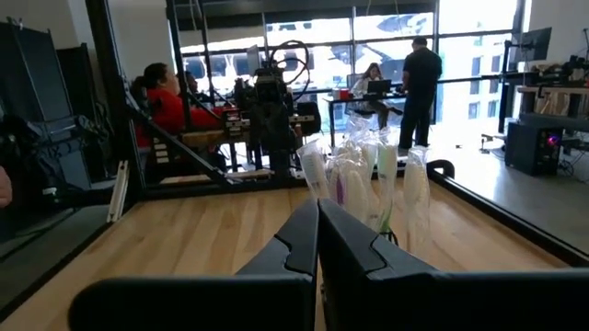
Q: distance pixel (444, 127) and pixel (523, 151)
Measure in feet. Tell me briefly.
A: The distance is about 5.5 feet.
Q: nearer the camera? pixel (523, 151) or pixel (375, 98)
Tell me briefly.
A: The nearer one is pixel (523, 151).
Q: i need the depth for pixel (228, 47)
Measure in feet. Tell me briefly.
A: Roughly 14.0 feet from the viewpoint.
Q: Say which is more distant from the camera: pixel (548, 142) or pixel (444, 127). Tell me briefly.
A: Pixel (444, 127), by depth.
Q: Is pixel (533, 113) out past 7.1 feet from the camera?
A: Yes
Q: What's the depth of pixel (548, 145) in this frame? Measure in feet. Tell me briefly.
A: 9.0 feet.
